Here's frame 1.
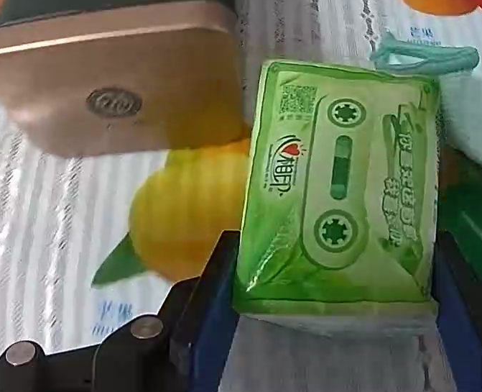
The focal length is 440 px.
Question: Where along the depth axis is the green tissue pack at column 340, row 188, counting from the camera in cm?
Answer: About 10.2 cm

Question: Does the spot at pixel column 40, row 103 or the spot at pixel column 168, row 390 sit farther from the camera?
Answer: The spot at pixel column 40, row 103

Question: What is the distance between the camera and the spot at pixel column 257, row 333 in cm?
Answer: About 13.5 cm

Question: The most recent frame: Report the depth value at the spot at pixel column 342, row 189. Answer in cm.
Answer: About 10.2 cm

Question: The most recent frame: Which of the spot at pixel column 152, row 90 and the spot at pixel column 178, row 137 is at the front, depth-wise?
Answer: The spot at pixel column 152, row 90

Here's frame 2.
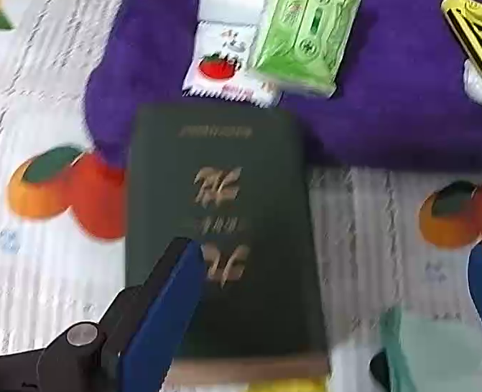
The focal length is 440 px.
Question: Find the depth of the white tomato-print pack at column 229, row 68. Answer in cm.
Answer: About 25.5 cm

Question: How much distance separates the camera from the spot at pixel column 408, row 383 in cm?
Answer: About 19.1 cm

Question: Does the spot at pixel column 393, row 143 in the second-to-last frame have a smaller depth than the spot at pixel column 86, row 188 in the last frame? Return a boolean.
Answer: True

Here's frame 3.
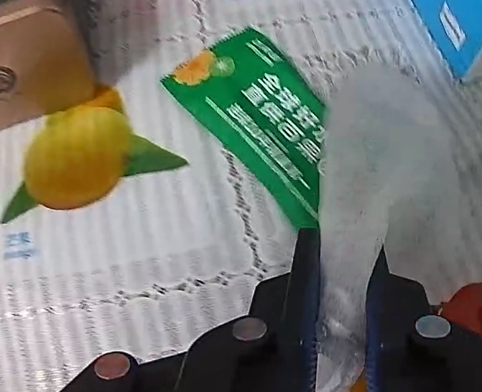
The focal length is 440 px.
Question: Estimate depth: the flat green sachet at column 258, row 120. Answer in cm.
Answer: About 18.6 cm

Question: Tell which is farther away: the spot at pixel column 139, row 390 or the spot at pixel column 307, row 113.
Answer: The spot at pixel column 307, row 113

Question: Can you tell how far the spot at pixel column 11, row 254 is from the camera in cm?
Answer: About 17.0 cm

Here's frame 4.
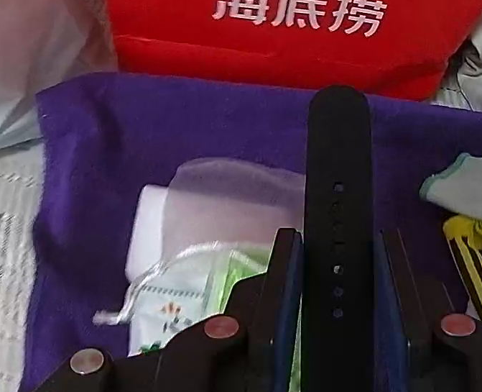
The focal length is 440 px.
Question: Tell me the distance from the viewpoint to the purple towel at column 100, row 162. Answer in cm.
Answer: About 24.0 cm

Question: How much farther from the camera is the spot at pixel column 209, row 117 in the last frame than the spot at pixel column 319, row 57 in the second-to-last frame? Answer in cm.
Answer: 5.6 cm

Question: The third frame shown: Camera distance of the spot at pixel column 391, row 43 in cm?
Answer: About 20.9 cm

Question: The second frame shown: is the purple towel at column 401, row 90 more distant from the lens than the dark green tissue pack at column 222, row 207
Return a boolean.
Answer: True

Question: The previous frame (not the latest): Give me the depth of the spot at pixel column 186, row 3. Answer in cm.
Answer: About 21.9 cm

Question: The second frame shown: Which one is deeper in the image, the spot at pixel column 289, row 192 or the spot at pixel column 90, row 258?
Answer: The spot at pixel column 90, row 258

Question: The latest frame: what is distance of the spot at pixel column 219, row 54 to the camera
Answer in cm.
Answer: About 26.0 cm

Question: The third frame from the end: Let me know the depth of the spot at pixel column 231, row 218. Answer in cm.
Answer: About 17.6 cm

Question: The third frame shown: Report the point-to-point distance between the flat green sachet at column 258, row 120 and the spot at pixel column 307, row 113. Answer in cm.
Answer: About 2.1 cm

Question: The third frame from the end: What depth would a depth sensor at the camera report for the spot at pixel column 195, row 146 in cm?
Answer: About 18.5 cm

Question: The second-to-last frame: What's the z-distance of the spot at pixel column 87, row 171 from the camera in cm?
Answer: About 18.4 cm

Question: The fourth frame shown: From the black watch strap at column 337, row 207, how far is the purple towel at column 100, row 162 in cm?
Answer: About 15.7 cm

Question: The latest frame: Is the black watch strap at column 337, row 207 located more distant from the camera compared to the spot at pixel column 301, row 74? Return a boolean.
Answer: False

